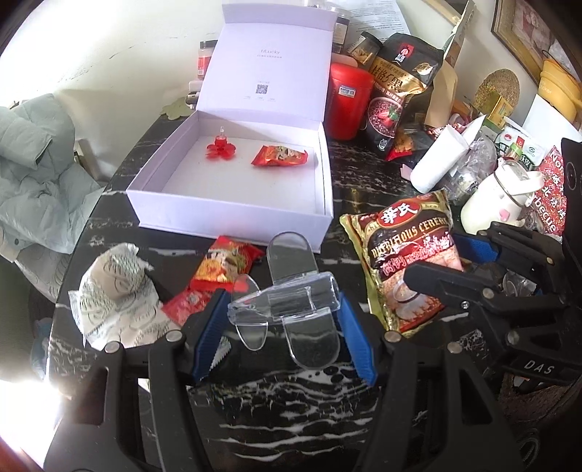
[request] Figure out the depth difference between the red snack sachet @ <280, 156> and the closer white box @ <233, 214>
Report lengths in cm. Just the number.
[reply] 10.4
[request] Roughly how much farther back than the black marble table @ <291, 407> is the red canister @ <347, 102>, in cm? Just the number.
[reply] 20.3
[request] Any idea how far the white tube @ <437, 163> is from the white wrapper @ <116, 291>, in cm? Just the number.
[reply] 47.1
